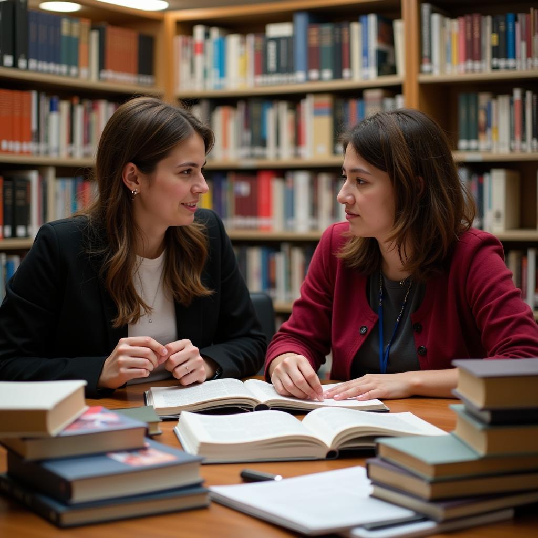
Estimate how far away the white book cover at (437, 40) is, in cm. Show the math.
Opposite edges: (436, 13), (436, 74)
True size ≈ 28.0 cm
Apparent size = 74 − 13 = 61 px
Focal length ≈ 770 px
Depth = focal length × true size ÷ apparent size = 770 × 28.0 ÷ 61 = 353.4 cm
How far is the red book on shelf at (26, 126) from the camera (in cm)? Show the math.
Opposite edges: (26, 91), (25, 154)
True size ≈ 29.2 cm
Apparent size = √((26 − 25)² + (154 − 91)²) = 63 px
Depth = focal length × true size ÷ apparent size = 770 × 29.2 ÷ 63 = 356.9 cm
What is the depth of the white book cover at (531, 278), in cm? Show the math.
Opposite edges: (532, 248), (532, 308)
True size ≈ 26.8 cm
Apparent size = 308 − 248 = 60 px
Depth = focal length × true size ÷ apparent size = 770 × 26.8 ÷ 60 = 343.9 cm
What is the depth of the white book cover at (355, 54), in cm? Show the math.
Opposite edges: (355, 21), (355, 80)
True size ≈ 28.4 cm
Apparent size = 80 − 21 = 59 px
Depth = focal length × true size ÷ apparent size = 770 × 28.4 ÷ 59 = 370.6 cm
